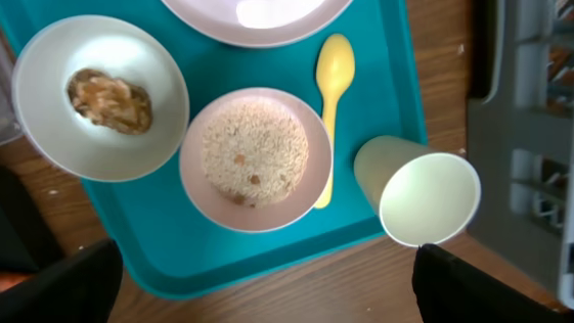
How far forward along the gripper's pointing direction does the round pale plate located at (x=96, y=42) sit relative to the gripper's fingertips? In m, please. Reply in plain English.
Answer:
To be level with the round pale plate located at (x=96, y=42), the gripper must still advance 0.184 meters.
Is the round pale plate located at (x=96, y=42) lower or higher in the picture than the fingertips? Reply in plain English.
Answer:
In the picture, the round pale plate located at (x=96, y=42) appears higher than the fingertips.
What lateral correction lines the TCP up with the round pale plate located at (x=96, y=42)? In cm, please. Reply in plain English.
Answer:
The TCP must translate sideways to align with the round pale plate located at (x=96, y=42), by 12.9 centimeters to the left.
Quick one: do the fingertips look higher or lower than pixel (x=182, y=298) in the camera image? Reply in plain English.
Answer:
The fingertips are higher in the camera image.
